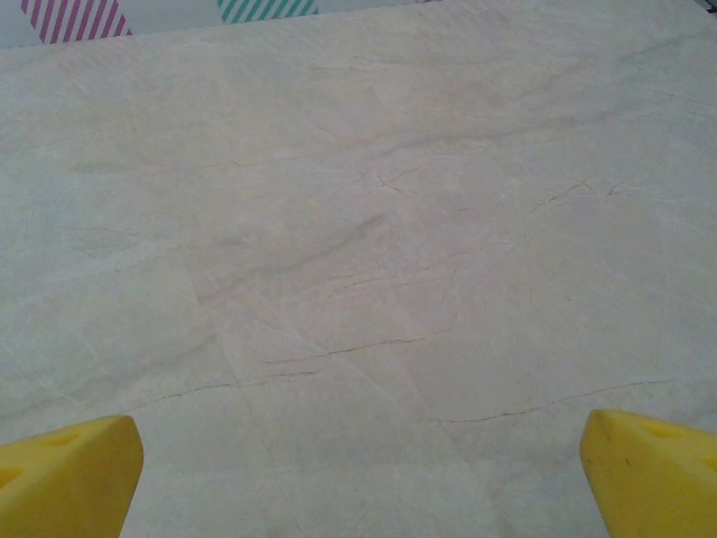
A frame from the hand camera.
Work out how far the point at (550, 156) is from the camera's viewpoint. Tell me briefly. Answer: 23.4 cm or so.
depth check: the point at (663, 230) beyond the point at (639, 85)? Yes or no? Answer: No
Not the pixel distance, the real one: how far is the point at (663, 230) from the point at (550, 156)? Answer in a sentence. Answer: My estimate is 6.6 cm.
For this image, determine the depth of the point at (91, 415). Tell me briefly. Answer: 16.8 cm from the camera.
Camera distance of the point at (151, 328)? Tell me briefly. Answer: 19.0 cm.
